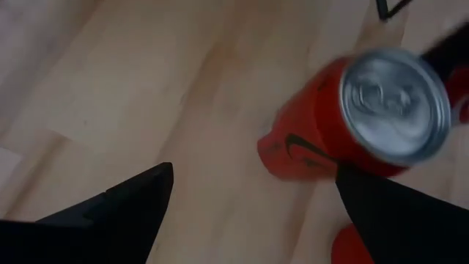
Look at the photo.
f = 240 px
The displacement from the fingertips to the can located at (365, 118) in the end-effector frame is 43 millimeters right, 28 millimeters up and 3 millimeters back.
